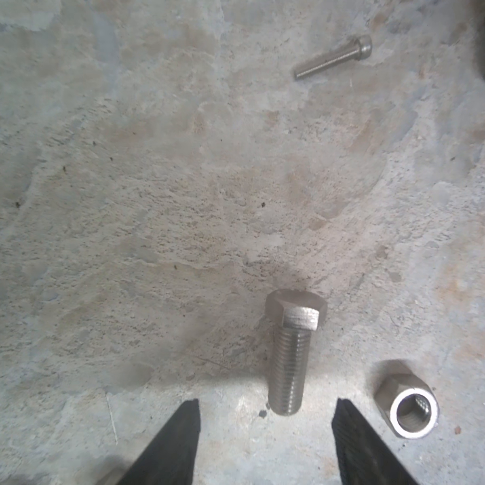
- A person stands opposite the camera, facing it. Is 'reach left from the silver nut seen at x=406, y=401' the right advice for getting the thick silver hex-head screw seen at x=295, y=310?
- No.
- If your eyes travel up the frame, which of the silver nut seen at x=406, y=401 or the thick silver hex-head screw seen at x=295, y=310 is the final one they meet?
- The thick silver hex-head screw.
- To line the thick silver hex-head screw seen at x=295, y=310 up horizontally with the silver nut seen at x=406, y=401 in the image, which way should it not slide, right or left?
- Left.
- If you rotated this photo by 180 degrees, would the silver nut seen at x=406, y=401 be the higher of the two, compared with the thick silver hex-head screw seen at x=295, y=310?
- Yes.
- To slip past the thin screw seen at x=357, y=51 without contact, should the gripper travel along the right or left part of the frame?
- Left.
